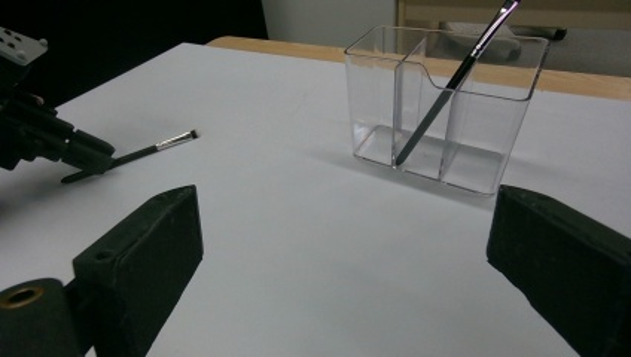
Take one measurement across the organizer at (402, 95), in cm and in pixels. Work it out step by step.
Actual size ~ 12.3 cm
Opposite edges: (348, 69), (521, 119)
Size in the image = sqrt((521 - 348)**2 + (119 - 69)**2) = 180 px
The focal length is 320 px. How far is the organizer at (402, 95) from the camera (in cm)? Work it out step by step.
Distance from the camera = focal length * actual size / size in the image = 320 * 12.3 / 180 = 21.9 cm
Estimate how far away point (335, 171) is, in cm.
29.8
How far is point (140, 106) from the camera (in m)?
0.453
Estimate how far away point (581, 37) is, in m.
1.652
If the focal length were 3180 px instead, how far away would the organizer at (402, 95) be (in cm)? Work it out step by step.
Distance from the camera = focal length * actual size / size in the image = 3180 * 12.3 / 180 = 217.3 cm
